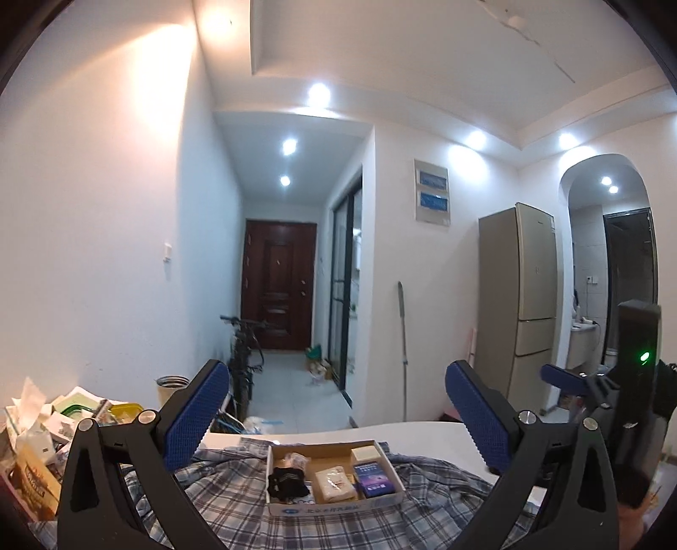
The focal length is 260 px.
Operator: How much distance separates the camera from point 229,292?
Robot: Its depth is about 3.2 m.
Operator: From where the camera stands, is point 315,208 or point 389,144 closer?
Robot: Point 389,144, it seems.
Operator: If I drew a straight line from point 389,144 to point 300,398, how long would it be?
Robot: Somewhere around 2.5 m.
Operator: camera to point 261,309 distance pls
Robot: Approximately 4.2 m.
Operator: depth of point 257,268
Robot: I'd say 4.1 m.
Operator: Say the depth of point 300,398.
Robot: Point 300,398 sits about 2.5 m away.
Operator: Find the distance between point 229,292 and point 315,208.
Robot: 2.1 m
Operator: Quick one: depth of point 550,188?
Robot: 1.7 m from the camera.
